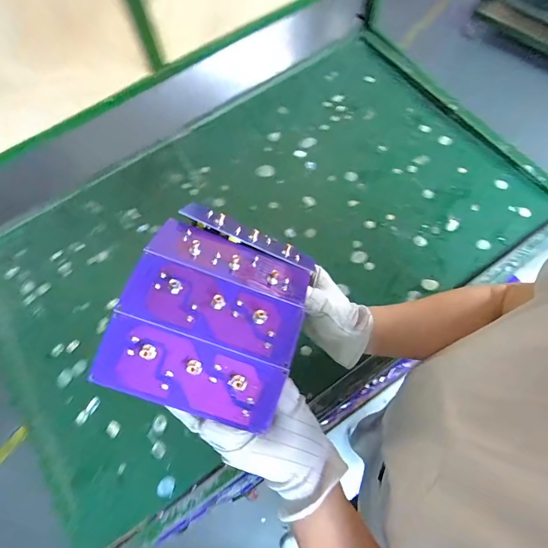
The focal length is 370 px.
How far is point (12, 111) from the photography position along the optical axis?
0.509 meters

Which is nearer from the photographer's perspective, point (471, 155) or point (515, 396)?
point (515, 396)

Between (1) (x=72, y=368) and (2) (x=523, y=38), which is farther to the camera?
(2) (x=523, y=38)

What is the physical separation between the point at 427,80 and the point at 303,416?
664 millimetres

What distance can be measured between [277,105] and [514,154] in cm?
41.8

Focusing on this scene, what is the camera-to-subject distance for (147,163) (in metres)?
0.674

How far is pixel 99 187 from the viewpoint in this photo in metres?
0.653

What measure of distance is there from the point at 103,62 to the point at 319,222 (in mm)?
374

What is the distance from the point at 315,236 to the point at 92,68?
38.7cm

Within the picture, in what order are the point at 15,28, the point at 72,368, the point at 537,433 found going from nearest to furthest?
1. the point at 537,433
2. the point at 15,28
3. the point at 72,368

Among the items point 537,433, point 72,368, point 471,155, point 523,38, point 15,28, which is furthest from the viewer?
point 523,38

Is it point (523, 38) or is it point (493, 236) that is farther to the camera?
point (523, 38)

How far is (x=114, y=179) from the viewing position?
2.153 feet

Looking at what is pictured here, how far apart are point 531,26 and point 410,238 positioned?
7.096 ft

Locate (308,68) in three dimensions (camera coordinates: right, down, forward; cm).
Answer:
(7.0, -40.3, 75.2)

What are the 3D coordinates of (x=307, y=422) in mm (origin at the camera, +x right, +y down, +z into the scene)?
(27, 120, 292)

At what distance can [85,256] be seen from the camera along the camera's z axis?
60.8 cm

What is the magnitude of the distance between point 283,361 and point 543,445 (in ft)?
0.571

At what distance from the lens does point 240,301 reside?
0.985 ft

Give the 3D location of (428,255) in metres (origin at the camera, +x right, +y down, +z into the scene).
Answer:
(0.237, -0.028, 0.560)

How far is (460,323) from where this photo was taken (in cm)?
39.3

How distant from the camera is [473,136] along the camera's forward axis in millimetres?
645

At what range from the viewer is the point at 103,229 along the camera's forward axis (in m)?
0.632
